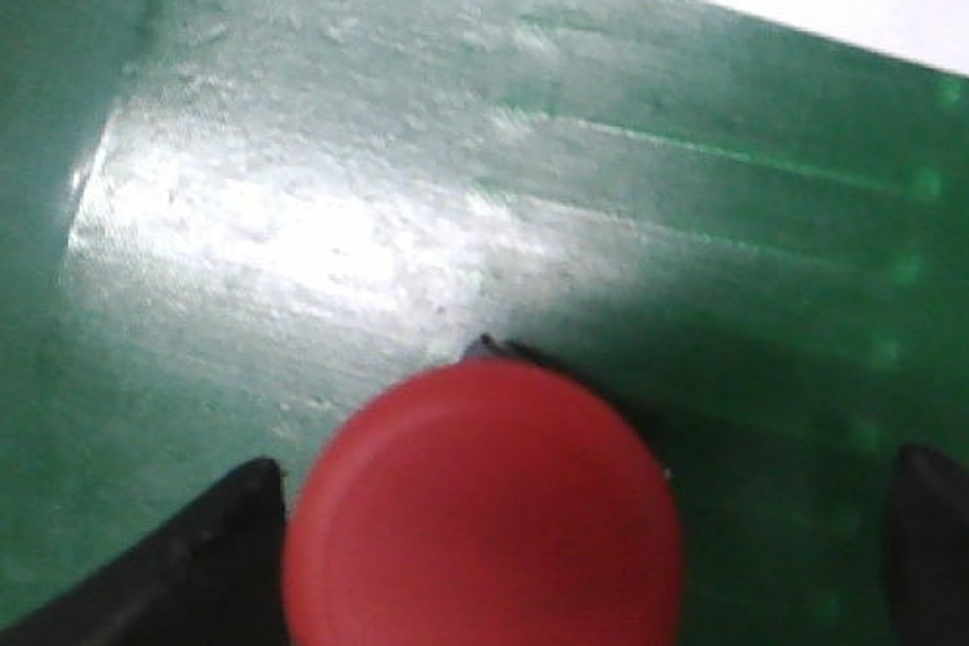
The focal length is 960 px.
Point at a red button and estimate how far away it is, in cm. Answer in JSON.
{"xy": [485, 549], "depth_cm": 8.4}
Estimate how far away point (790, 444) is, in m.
0.17
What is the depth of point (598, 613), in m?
0.08
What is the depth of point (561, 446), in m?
0.09
